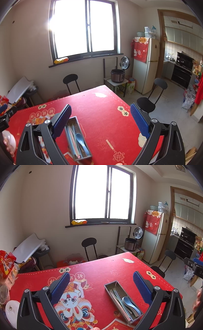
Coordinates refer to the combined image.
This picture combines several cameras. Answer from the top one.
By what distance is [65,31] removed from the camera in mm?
1076

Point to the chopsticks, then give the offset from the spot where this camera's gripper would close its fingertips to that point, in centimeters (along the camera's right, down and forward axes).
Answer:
[74,139], offset (-14.9, 28.3, 22.5)

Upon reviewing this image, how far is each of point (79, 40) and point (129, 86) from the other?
148.2 centimetres

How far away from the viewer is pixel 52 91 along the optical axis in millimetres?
1279

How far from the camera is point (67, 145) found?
0.318 m

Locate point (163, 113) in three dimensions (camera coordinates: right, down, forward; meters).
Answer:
(1.381, 0.624, 1.212)

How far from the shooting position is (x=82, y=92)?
77.3 centimetres

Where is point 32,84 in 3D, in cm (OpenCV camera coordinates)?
(-108.4, 0.9, 92.0)

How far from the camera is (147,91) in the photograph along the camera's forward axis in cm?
180.7

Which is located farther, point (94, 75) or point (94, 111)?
point (94, 75)

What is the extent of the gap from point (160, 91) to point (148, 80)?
74.6cm

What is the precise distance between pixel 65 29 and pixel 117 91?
175.9 centimetres

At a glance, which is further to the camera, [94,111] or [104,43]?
[104,43]

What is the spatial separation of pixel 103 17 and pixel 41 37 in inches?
51.36

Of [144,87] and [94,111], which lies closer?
[94,111]

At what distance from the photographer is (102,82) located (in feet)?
5.852

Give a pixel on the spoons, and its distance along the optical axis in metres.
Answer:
(81,141), 0.326 metres

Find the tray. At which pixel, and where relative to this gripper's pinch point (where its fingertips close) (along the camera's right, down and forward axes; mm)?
[77,121], offset (-141, 191, 307)

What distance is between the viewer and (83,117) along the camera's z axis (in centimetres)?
50.6

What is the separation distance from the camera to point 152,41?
1.132 m
